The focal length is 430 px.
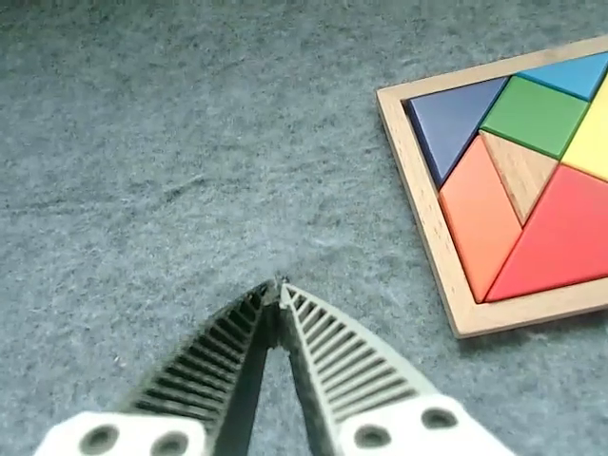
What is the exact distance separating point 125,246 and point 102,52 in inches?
5.51

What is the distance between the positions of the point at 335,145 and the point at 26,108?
0.19 meters

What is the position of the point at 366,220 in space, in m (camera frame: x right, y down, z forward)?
(0.028, -0.003, 0.188)

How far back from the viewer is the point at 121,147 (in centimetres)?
22.6

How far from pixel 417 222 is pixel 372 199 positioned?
0.02 m

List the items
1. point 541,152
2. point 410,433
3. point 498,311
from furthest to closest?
point 541,152, point 498,311, point 410,433

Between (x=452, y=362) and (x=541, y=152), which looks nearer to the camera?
(x=452, y=362)

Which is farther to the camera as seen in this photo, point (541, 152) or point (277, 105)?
point (277, 105)

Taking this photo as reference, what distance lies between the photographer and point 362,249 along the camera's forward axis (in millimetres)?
182

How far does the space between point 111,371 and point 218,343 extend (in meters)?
0.10

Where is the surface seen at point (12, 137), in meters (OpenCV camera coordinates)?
(-0.165, -0.051, 0.243)

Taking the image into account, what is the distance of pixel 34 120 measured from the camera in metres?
0.25

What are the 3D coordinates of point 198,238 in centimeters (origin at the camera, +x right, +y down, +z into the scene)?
(-4.8, 0.5, 19.6)

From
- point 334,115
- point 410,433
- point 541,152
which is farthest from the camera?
point 334,115

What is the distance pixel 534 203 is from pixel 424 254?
0.151 feet

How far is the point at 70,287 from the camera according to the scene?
0.20 metres

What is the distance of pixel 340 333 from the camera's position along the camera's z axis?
10.4 centimetres

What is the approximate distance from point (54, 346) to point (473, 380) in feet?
0.55

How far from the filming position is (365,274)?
0.18m

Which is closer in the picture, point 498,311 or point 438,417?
point 438,417

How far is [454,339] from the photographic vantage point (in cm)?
16.2

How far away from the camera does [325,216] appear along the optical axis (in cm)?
19.2

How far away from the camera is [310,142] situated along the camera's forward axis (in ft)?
0.69
